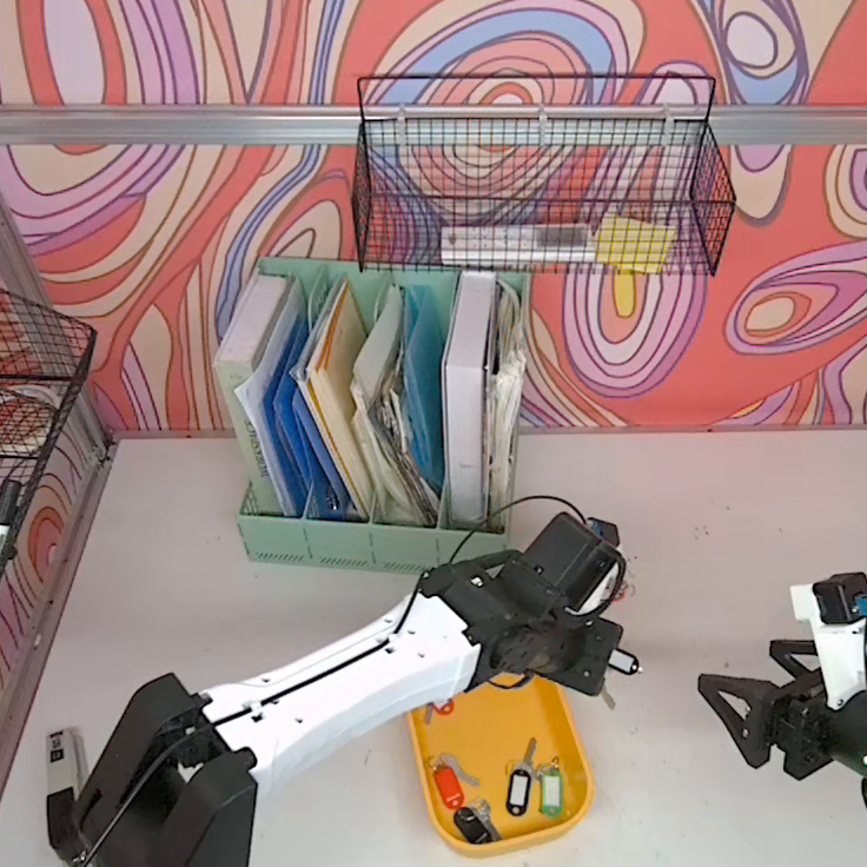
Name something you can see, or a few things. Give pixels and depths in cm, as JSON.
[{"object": "documents and folders", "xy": [358, 403], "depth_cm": 94.4}]
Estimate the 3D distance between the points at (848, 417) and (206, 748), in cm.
107.8
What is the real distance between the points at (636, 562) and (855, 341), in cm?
43.4
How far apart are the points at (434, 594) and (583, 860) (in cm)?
41.9
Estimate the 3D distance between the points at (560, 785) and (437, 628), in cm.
40.2
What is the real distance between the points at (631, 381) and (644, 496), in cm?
17.2
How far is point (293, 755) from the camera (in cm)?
48.6
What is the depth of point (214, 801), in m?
0.442
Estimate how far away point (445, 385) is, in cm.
94.3
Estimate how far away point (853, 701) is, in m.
0.619
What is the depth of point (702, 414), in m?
1.264
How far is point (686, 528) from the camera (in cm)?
112.3
